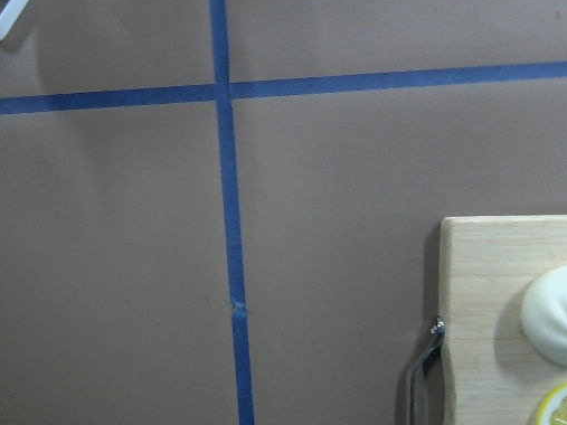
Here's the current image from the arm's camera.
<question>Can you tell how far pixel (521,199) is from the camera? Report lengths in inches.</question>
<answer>Approximately 13.0 inches</answer>
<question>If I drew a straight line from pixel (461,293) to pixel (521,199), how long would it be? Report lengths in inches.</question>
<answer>Approximately 2.8 inches</answer>
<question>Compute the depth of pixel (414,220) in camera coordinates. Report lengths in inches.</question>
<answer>Approximately 12.9 inches</answer>
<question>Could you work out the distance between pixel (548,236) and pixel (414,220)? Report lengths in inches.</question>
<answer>Approximately 3.1 inches</answer>
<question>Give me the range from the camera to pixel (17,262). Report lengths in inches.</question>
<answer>Approximately 12.6 inches</answer>
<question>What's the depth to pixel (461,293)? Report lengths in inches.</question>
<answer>Approximately 12.5 inches</answer>
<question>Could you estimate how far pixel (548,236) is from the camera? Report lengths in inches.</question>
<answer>Approximately 12.5 inches</answer>
